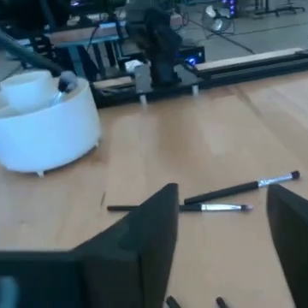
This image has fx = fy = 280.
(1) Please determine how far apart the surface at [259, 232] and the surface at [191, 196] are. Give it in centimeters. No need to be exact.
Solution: Roughly 9 centimeters.
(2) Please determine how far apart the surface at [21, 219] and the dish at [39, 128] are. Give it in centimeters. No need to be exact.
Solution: Roughly 11 centimeters.
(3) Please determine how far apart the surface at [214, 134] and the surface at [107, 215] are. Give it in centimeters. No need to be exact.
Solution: Roughly 20 centimeters.
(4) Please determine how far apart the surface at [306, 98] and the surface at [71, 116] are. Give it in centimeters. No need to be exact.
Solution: Roughly 39 centimeters.
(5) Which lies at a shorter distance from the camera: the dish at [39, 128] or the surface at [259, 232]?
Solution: The surface at [259, 232].
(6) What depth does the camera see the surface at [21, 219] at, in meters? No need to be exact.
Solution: Roughly 0.34 meters.
